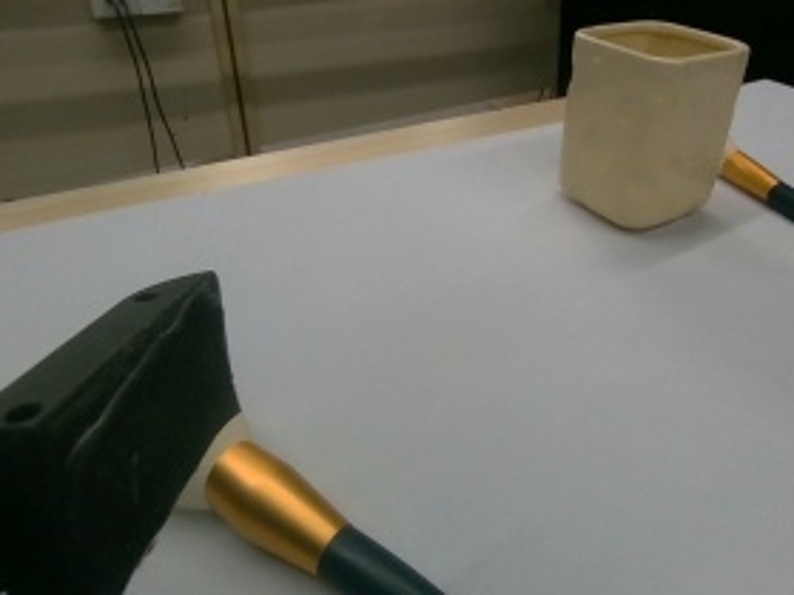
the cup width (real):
9.8 centimeters
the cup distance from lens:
33.0 centimeters
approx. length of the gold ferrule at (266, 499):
4.4 centimeters
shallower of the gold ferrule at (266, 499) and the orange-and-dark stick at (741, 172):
the gold ferrule
